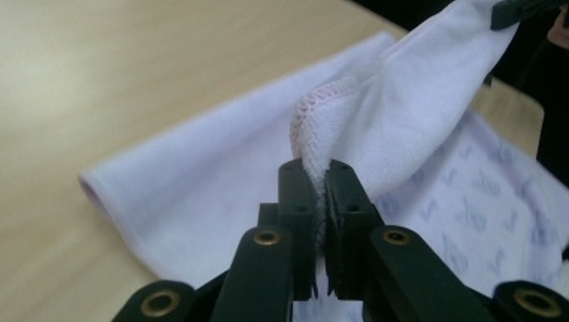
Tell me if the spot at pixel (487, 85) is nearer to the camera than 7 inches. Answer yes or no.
No
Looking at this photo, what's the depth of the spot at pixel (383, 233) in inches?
Roughly 2.8 inches.
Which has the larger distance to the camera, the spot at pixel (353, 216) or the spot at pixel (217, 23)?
The spot at pixel (217, 23) sits farther back.
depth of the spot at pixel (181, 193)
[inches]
The camera is 8.6 inches from the spot at pixel (181, 193).
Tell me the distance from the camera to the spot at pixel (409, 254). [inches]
Approximately 2.5 inches.
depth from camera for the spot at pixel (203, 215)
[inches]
8.4 inches.
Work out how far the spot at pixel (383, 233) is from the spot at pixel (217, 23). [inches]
Roughly 14.7 inches in a straight line.
